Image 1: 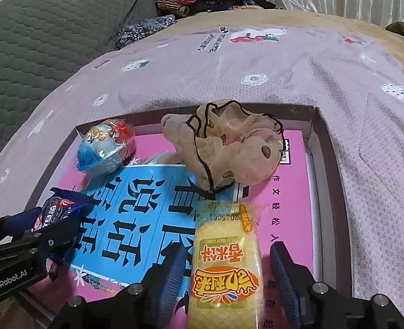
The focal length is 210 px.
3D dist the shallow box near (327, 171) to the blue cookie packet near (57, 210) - 24.1 cm.
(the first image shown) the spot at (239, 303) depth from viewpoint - 8.7 cm.
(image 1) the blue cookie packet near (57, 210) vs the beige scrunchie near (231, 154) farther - The blue cookie packet.
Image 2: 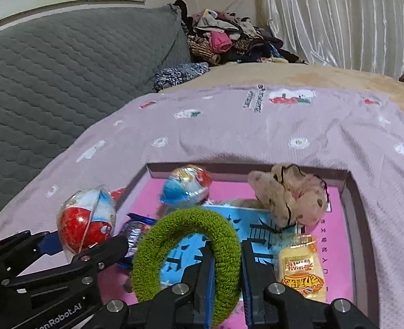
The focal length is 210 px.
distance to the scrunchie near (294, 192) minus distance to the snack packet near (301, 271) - 5.2 cm.
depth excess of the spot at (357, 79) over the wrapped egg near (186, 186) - 53.9 cm.
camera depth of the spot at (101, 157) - 46.2 cm.
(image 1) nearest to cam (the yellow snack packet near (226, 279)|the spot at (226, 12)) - The yellow snack packet near (226, 279).
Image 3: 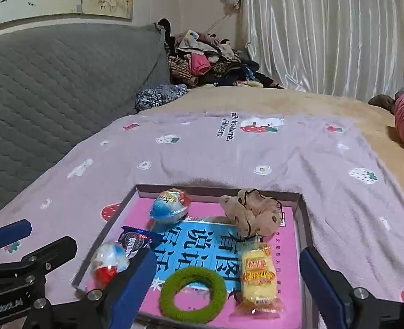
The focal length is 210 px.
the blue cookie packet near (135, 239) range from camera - 28.5 cm.
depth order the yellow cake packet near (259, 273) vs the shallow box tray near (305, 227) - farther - The shallow box tray.
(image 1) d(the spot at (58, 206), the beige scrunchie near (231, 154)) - 17.3 cm.
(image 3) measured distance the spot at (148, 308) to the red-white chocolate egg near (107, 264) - 7.3 cm.
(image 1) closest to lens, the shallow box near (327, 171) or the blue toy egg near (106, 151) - The shallow box.
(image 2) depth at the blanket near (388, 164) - 24.8 cm.
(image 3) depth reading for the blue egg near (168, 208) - 31.4 cm.
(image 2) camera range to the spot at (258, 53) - 153.5 cm.
